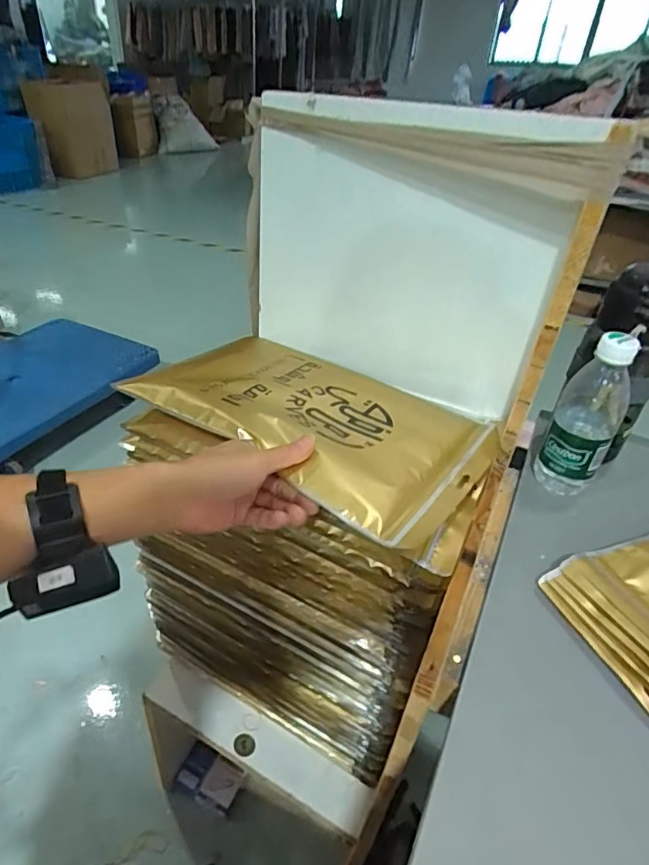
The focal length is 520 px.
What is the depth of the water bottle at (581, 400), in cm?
53.7
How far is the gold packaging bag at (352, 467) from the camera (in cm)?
55.9
